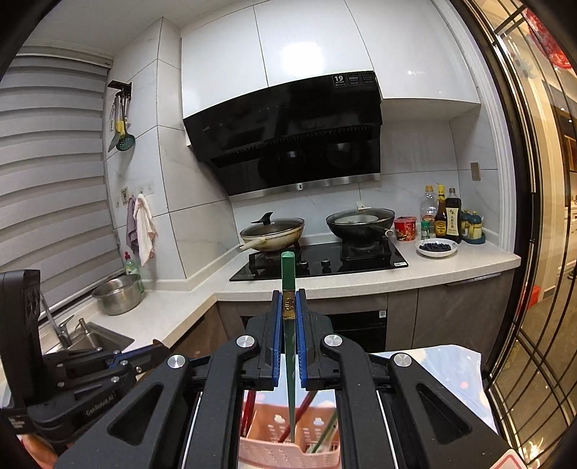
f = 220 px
range to point <337, 60>: 27 in.
depth reading for point <263, 61>: 30 in.
point <242, 146> depth from viewpoint: 38 in.
point <358, 184> camera depth: 48 in.
deeper of point <243, 305> and point <406, 176>: Point <406, 176>.
point <396, 204> depth: 47 in.
